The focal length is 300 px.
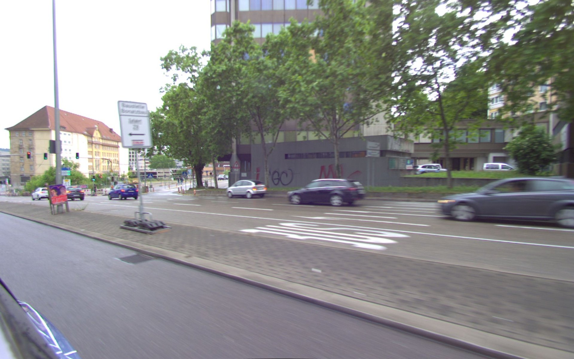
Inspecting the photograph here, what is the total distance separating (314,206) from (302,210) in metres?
2.31

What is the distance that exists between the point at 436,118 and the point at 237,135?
62.3 ft

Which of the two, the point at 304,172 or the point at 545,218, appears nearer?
the point at 545,218

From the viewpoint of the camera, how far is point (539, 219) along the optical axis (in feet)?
28.2

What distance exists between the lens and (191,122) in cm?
3236

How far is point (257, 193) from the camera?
23979 millimetres

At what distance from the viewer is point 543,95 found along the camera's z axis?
17.4 m

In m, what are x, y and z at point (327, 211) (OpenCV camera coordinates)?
(2.07, 1.47, 13.86)

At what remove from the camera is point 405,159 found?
28299 millimetres

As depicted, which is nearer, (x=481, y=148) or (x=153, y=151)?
(x=153, y=151)

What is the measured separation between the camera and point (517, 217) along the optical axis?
8.97m

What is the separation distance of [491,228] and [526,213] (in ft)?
5.01

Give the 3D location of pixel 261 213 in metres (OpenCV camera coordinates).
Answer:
(-0.92, 1.49, 12.95)

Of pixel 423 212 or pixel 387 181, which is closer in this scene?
pixel 423 212

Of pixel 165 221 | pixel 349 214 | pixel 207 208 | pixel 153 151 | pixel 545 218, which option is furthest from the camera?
pixel 153 151

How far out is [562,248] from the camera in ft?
18.5

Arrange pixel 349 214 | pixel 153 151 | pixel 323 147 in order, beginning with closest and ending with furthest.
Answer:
pixel 349 214
pixel 323 147
pixel 153 151

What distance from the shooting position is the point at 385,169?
27.1m

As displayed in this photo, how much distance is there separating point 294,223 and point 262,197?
1675 cm

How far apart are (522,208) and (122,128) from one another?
459 inches

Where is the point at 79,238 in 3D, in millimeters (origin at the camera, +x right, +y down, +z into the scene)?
(-5779, 1651, 8494)

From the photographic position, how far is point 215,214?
13097 mm

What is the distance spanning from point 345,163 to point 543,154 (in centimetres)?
1531
